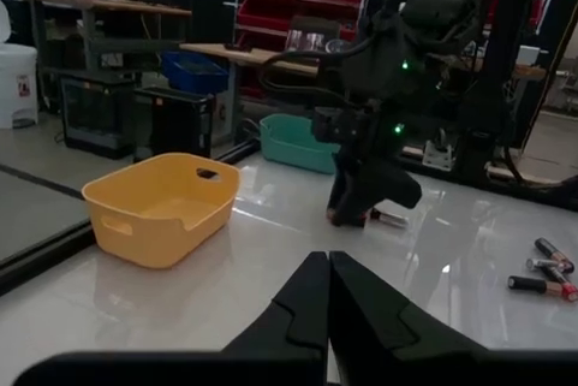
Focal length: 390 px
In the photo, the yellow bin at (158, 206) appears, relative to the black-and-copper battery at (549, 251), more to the left.
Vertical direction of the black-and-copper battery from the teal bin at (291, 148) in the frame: down
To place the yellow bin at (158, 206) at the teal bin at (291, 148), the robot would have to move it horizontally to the right in the image.
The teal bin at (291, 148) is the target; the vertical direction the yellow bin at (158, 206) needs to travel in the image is up.
